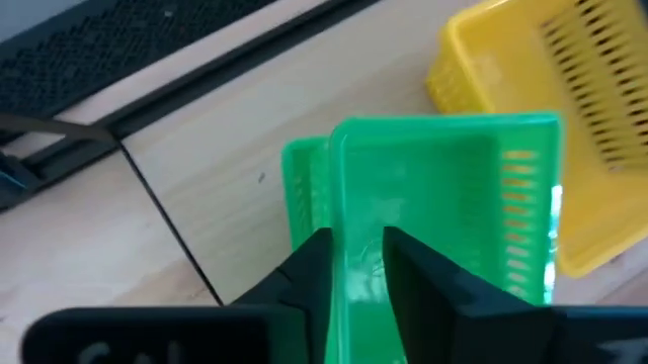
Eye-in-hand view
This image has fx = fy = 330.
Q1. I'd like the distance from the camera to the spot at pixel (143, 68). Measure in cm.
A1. 24.7 cm

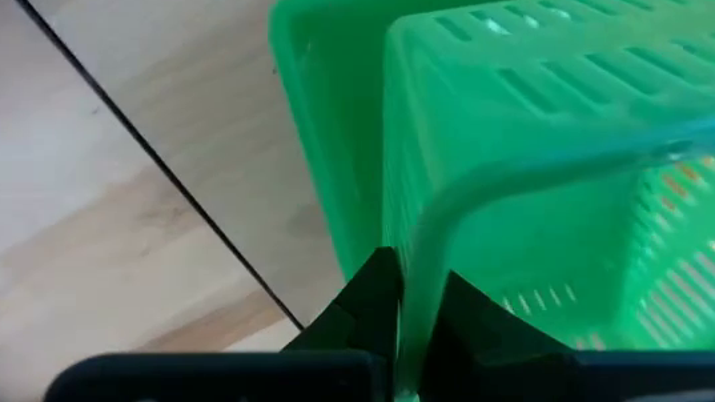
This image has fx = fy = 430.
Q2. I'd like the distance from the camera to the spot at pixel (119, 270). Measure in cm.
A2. 25.1 cm

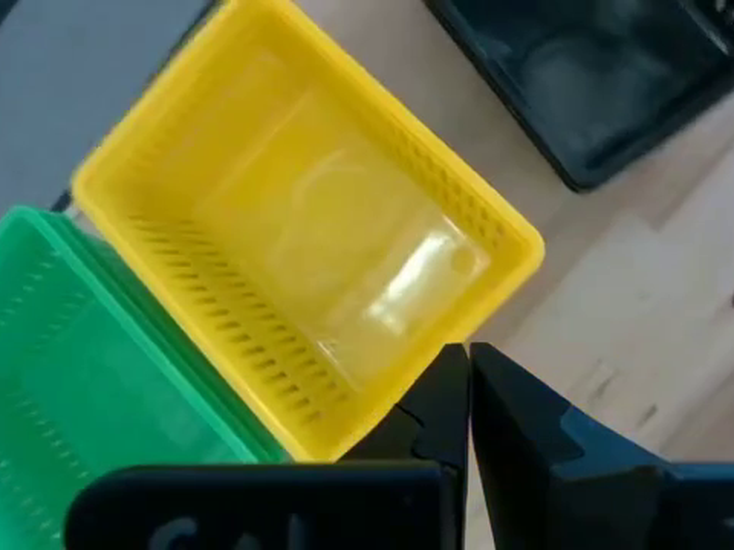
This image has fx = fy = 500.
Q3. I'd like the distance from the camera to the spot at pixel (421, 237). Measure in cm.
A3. 25.8 cm

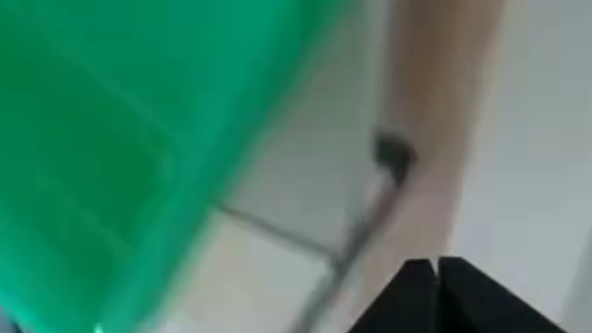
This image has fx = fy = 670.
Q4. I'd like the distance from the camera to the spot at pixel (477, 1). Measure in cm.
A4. 18.0 cm

